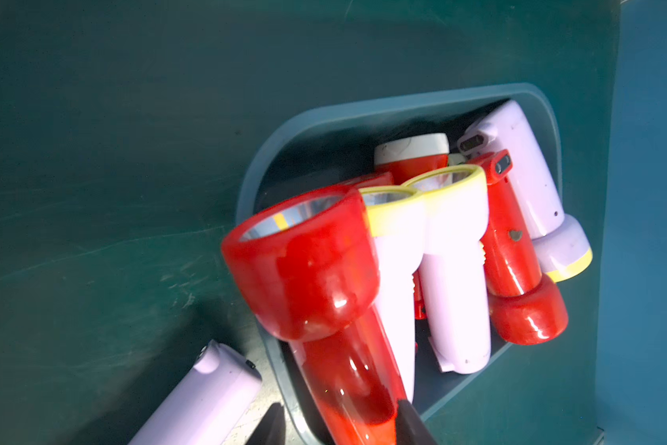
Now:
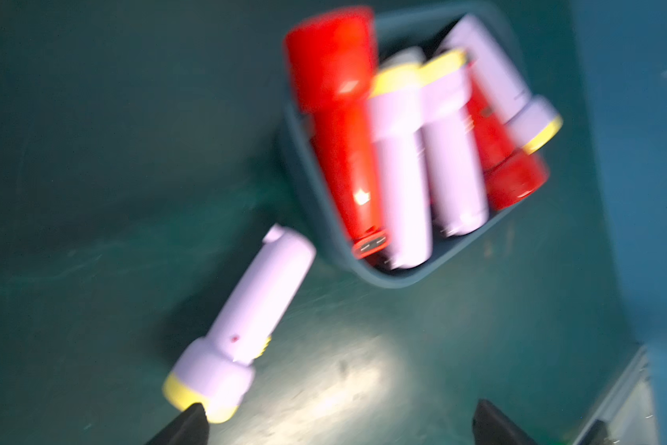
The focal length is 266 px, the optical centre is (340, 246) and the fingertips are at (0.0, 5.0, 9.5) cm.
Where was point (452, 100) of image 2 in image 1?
[469, 233]
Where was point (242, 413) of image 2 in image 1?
out of view
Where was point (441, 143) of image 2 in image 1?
[447, 278]
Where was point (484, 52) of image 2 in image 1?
[521, 156]
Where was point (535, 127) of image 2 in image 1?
[569, 257]
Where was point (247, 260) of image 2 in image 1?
[166, 389]
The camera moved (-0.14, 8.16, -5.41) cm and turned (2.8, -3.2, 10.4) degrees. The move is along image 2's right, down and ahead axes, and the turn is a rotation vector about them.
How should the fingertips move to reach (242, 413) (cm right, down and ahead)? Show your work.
Same point in image 1: out of view, so can't triangulate
Depth ≈ 20.1 cm
Right of the camera ≈ -7.4 cm
Down from the camera ≈ 11.8 cm
Offset = (right, down, depth) - fingertips = (-7.4, 11.8, 20.1) - (0.0, 5.0, 9.5) = (-7.4, 6.8, 10.6) cm
Between the fingers? no
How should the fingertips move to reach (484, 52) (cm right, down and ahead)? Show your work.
Same point in image 1: (521, 156)
Lens distortion: small, but non-square pixels can throw off triangulation
Depth ≈ 22.2 cm
Right of the camera ≈ 12.1 cm
Down from the camera ≈ -15.3 cm
Offset = (right, down, depth) - fingertips = (12.1, -15.3, 22.2) - (0.0, 5.0, 9.5) = (12.1, -20.3, 12.7) cm
Between the fingers? no
